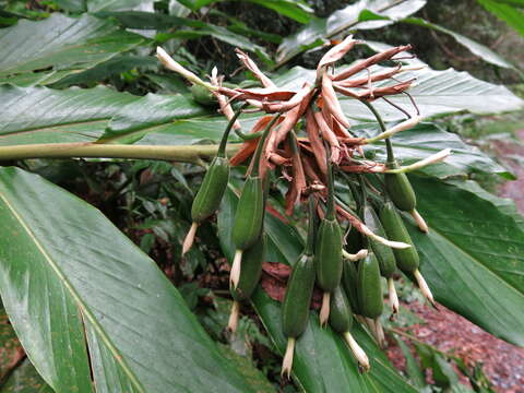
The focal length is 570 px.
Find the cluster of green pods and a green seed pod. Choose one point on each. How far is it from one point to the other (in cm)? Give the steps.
Cluster of green pods: pixel (322, 251), depth ≈ 25.7 cm
Green seed pod: pixel (298, 293), depth ≈ 26.4 cm
Offset in the image plane ≈ 2.2 cm
Depth offset = 26.4 − 25.7 = 0.7 cm
Distance = √(offset in the image plane² + depth offset²) = √(2.2² + 0.7²) = 2.3 cm
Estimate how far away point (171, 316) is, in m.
0.288
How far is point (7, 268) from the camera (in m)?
0.281
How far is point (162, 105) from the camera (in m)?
0.381
